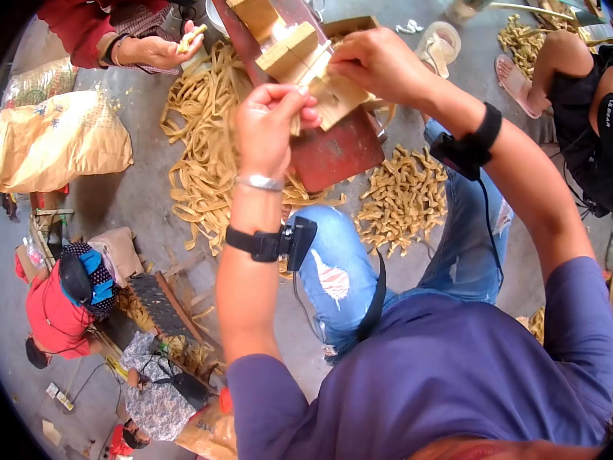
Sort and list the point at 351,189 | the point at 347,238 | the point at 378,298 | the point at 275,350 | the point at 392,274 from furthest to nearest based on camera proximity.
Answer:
1. the point at 392,274
2. the point at 351,189
3. the point at 378,298
4. the point at 347,238
5. the point at 275,350

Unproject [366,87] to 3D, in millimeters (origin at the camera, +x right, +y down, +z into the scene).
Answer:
(57, -141, 197)

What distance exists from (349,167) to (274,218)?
0.396 ft

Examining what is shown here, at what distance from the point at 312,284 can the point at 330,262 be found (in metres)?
0.055

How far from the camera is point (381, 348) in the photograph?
0.753 feet

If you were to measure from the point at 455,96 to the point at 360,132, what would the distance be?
0.461 feet

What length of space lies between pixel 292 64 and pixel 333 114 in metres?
0.085

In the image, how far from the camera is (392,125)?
639 mm

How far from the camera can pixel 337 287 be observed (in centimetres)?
34.9

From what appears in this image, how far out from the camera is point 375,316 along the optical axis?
1.297ft

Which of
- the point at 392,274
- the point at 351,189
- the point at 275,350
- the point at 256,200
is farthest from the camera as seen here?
the point at 392,274

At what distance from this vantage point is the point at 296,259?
303mm

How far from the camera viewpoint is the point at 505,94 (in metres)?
0.499

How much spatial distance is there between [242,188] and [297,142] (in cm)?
10.6

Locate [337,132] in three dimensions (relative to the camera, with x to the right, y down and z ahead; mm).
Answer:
(39, -127, 286)

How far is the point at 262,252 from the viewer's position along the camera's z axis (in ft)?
0.866

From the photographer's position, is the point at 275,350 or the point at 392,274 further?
the point at 392,274

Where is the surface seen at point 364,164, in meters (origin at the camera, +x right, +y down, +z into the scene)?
(0.076, -0.087, 0.297)

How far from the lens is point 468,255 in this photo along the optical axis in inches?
13.25

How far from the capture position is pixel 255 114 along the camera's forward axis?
0.750 ft

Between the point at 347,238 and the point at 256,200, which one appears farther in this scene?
the point at 347,238

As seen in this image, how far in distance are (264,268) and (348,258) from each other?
0.445 feet
